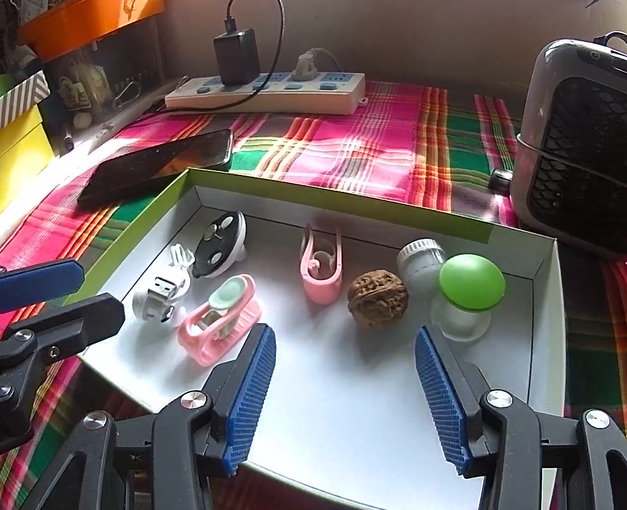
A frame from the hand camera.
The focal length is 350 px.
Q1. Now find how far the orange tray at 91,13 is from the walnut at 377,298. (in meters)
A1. About 0.518 m, straight-line.

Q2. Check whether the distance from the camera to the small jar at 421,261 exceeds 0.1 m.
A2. Yes

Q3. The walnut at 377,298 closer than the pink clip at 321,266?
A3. Yes

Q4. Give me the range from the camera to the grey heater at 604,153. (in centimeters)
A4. The depth is 13.7 cm.

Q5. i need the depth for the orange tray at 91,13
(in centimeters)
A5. Roughly 32.1 cm from the viewpoint.

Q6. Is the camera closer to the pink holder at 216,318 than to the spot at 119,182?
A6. Yes

